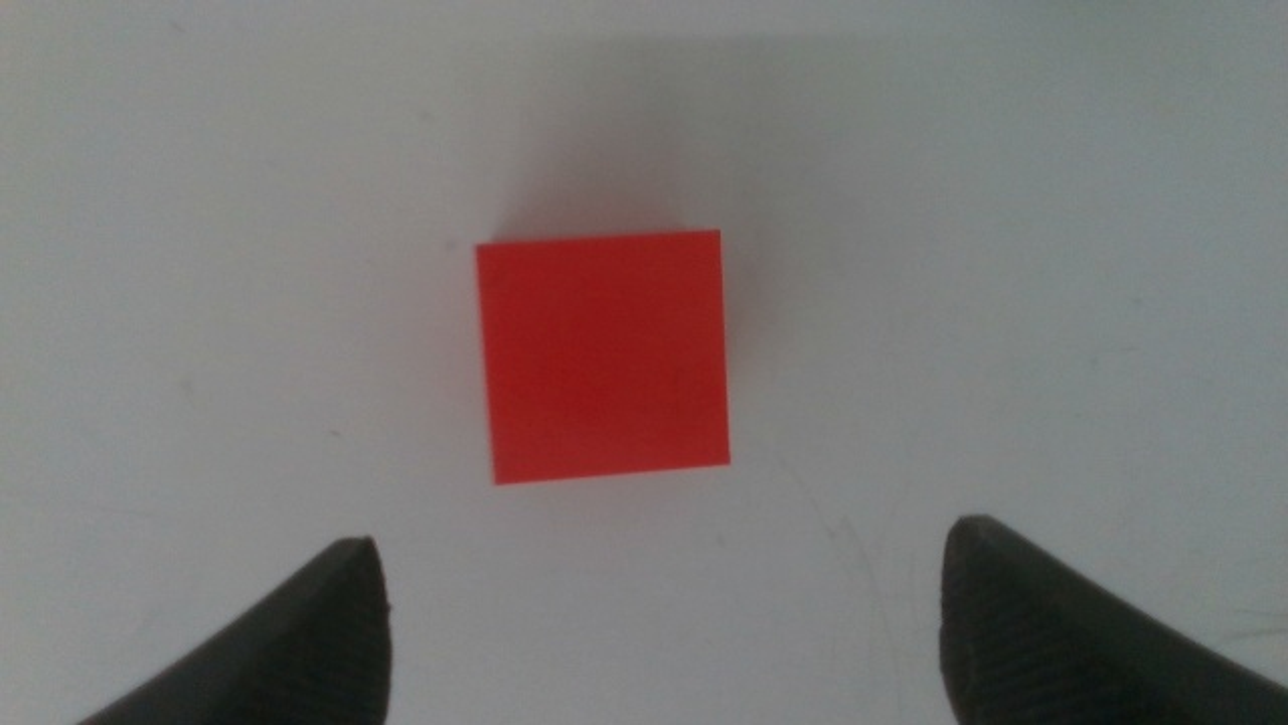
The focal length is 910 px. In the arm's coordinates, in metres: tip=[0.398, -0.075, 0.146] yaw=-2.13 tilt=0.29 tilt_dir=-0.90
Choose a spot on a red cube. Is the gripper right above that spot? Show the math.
Red cube: pixel (602, 353)
Where the gripper would land: (638, 472)
Error right in the picture ≈ -0.007 m
Error up in the picture ≈ 0.025 m
Picture right, in the arm's axes = (cos(yaw), sin(yaw)) = (cos(-2.13), sin(-2.13)) = (-0.531, -0.848)
Picture up, in the arm's axes = (-sin(yaw), cos(yaw)) = (0.848, -0.531)
Move = error right × picture right + error up × picture up = -0.007 × (-0.531, -0.848) + 0.025 × (0.848, -0.531) = (0.025, -0.007) m
Goal = tip + move = (0.398, -0.075) + (0.025, -0.007) = (0.423, -0.082) m
Length of the move = √(0.025² + (-0.007)²) = 0.026 m
Lined up (within 0.02 m)? 0.026 ≥ 0.02, so no
